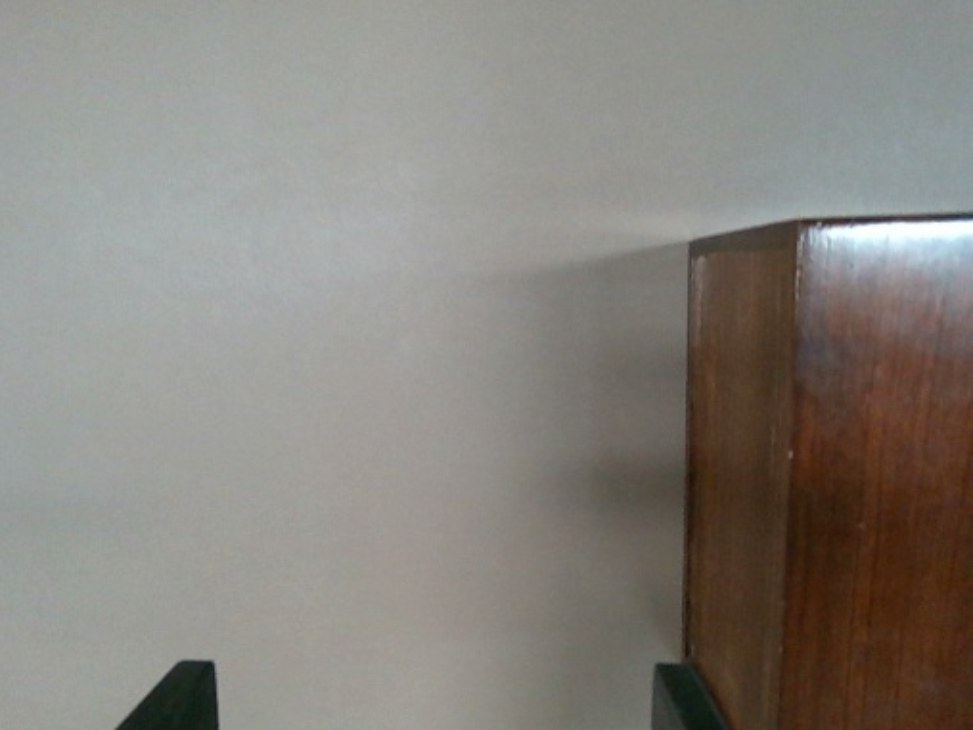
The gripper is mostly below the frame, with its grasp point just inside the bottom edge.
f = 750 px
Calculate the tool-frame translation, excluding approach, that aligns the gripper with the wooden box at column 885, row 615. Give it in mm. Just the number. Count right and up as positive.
220, -57
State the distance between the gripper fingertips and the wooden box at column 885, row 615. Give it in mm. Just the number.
313
